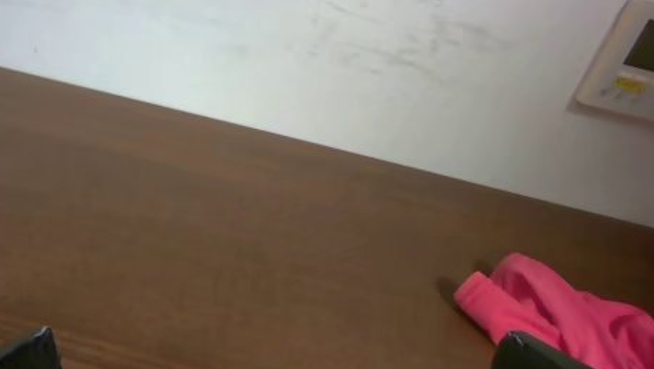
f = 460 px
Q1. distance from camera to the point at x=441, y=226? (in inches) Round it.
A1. 21 in

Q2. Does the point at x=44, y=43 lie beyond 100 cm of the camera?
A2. No

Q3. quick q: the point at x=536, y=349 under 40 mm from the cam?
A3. No

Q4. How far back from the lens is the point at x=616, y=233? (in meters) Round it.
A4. 0.65 m

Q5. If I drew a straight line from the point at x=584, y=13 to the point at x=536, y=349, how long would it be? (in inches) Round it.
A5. 23 in

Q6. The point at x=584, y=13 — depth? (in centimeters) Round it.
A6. 57 cm

